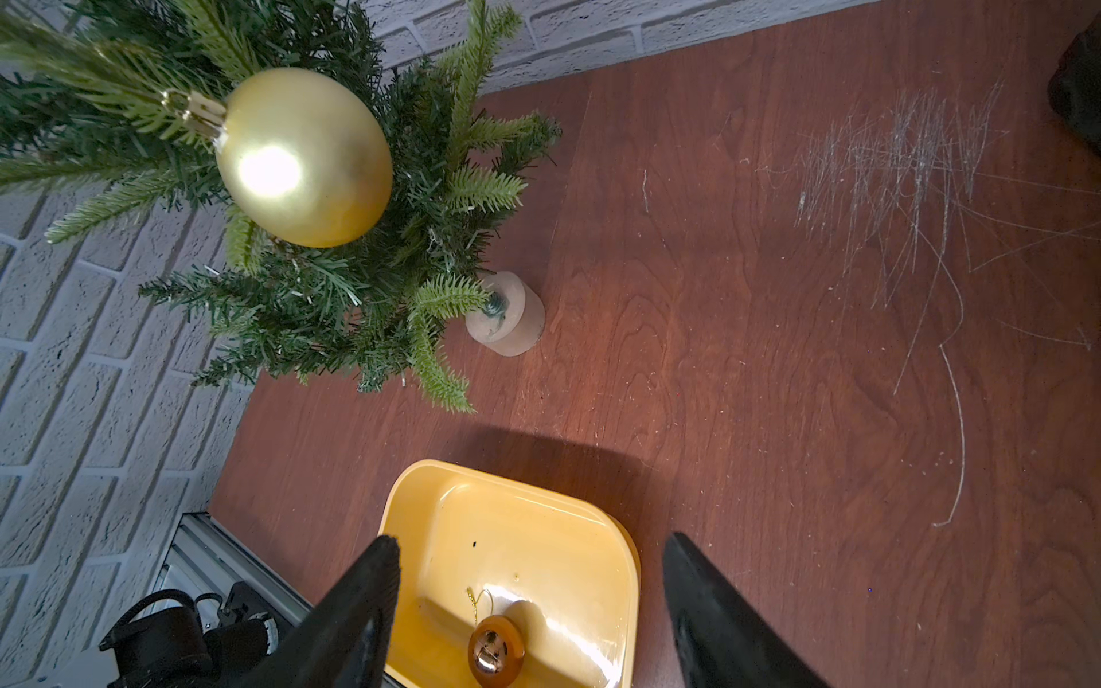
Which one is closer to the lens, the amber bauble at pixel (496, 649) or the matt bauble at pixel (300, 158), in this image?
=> The matt bauble
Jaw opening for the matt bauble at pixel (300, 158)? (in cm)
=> 5.4 cm
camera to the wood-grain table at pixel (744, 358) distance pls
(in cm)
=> 32.4 cm
